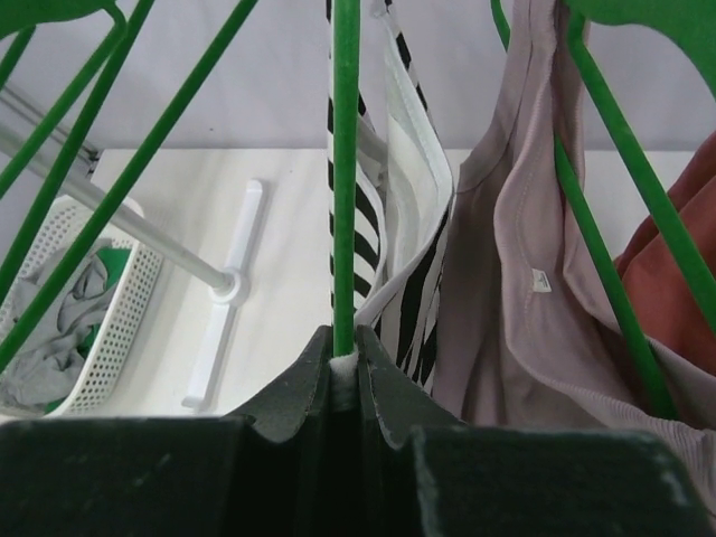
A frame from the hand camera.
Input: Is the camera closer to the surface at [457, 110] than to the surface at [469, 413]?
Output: No
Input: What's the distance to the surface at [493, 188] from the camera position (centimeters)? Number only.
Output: 31.2
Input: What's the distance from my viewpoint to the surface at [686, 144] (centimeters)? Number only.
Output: 57.7
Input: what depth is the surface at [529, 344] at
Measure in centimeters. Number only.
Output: 20.1
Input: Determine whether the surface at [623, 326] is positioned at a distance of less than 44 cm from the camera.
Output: Yes
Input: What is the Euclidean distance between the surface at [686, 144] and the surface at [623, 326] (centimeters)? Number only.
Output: 53.8
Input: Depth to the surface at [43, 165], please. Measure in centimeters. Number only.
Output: 36.6
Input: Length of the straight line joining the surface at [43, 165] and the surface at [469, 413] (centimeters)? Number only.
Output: 44.7
